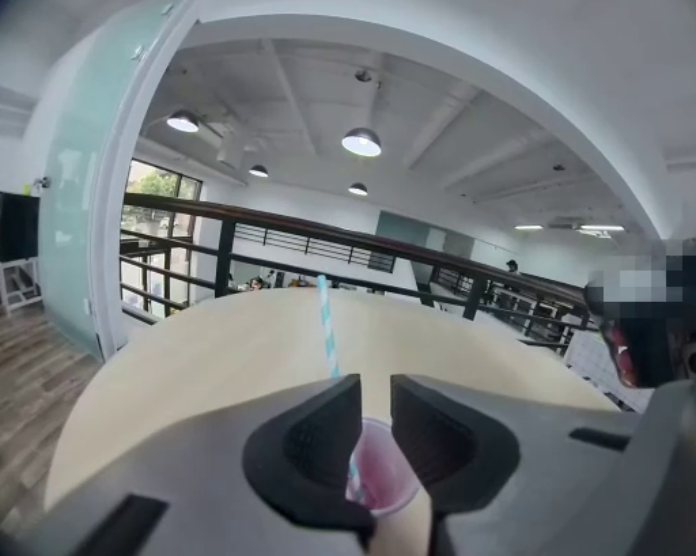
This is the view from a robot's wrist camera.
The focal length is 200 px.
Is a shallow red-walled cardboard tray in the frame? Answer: nope
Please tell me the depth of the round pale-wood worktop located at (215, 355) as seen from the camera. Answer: 0.27 m
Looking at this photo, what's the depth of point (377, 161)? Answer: 5.81 m
